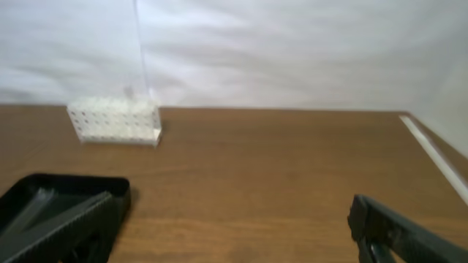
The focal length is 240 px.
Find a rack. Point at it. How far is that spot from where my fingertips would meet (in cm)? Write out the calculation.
Where the fingertips would meet: pixel (233, 207), depth ≈ 9.9 cm
Rack: pixel (118, 120), depth ≈ 51.2 cm
Forward = object depth − fingertip depth = 51.2 − 9.9 = 41.3 cm
Right of the fingertips ≈ -24.7 cm
Down from the fingertips ≈ -6.0 cm
Straight-line distance = √(forward² + right² + down²) = √(41.3² + (-24.7)² + (-6.0)²) = 48.5 cm
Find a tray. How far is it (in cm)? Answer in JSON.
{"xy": [73, 181], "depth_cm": 40.4}
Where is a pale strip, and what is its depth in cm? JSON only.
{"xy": [436, 158], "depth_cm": 53.6}
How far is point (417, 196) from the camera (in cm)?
44.1
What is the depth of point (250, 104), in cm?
70.0
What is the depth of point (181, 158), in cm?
51.0
